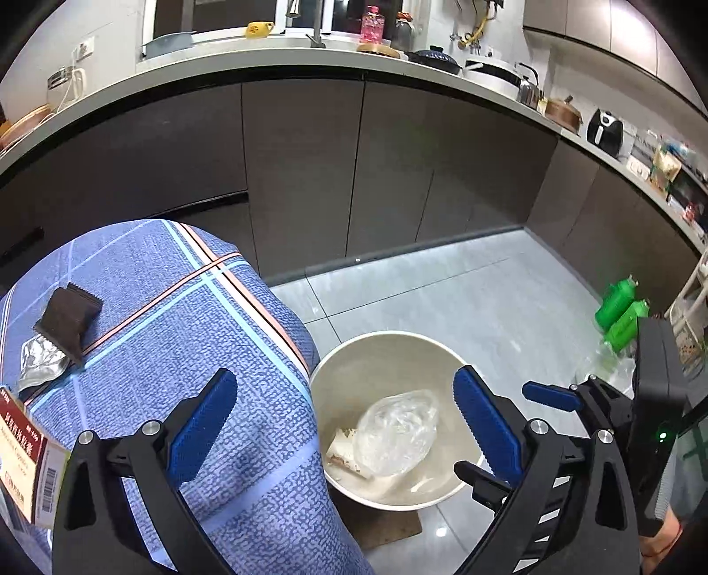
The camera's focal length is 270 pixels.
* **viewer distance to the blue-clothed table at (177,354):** 15.3 cm
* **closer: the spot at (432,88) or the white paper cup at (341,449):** the white paper cup at (341,449)
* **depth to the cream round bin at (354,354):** 30.1 cm
